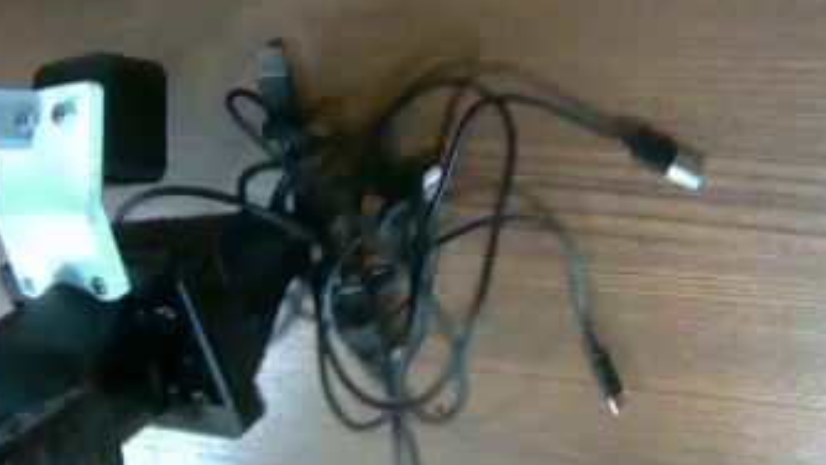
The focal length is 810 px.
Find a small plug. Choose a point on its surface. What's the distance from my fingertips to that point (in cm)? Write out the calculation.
Where the fingertips would meet: pixel (510, 438), depth ~ 9.5 cm
Small plug: pixel (659, 154), depth ~ 31.6 cm
Forward = object depth - fingertip depth = 31.6 - 9.5 = 22.1 cm
Right of the fingertips ~ 5.8 cm
Down from the fingertips ~ -3.1 cm
Total distance = sqrt(forward**2 + right**2 + down**2) = sqrt(22.1**2 + 5.8**2 + (-3.1)**2) = 23.1 cm
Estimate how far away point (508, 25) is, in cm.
32.2
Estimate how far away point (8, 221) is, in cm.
25.9
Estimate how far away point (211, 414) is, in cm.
26.8
